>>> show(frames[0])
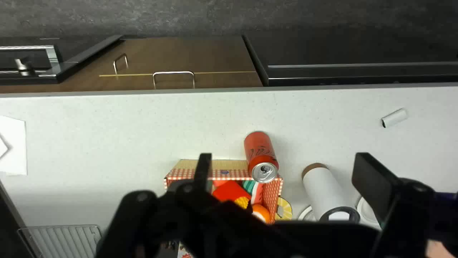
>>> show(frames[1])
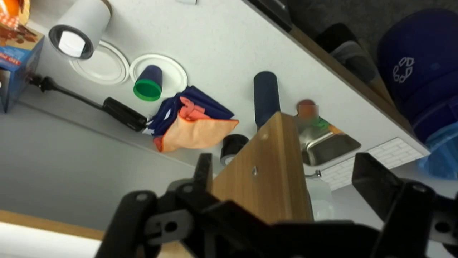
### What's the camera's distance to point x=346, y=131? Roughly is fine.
103 cm

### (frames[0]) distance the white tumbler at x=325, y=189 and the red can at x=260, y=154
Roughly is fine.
19 cm

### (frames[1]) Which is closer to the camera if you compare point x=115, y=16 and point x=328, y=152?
point x=115, y=16

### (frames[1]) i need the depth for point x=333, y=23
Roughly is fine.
161 cm

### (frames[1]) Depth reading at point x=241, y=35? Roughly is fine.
71 cm

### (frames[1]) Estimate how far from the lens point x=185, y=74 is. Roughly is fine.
82 cm

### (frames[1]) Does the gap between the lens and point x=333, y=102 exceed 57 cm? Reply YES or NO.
YES

